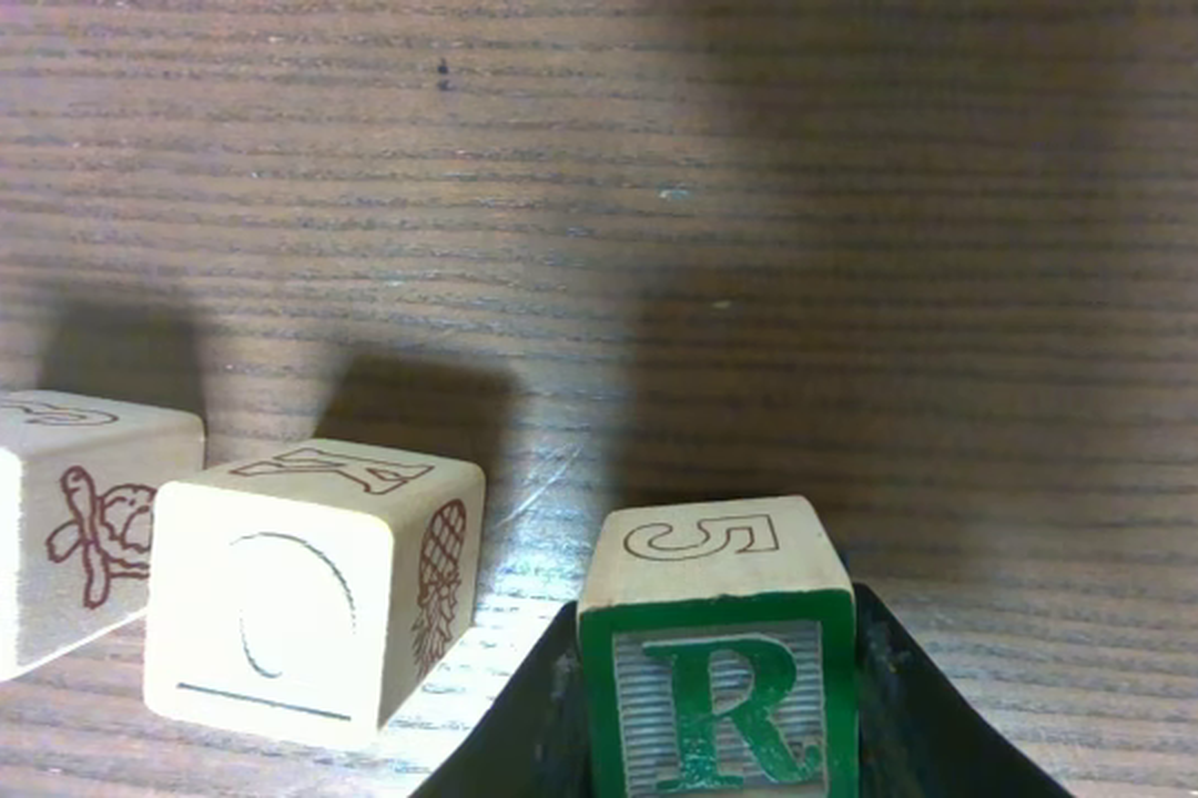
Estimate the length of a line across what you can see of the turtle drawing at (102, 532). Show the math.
True size: about 1.6 cm
Edge pixels: (88, 605), (111, 490)
Apparent size = sqrt((111 - 88)^2 + (605 - 490)^2) = 117 px
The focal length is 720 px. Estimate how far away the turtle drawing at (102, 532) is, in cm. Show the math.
Depth = focal length * true size / apparent size = 720 * 1.6 / 117 = 9.8 cm
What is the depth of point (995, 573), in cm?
10.8
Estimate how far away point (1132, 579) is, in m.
0.11
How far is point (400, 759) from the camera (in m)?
0.12
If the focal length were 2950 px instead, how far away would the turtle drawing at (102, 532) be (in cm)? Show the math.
Depth = focal length * true size / apparent size = 2950 * 1.6 / 117 = 40.3 cm
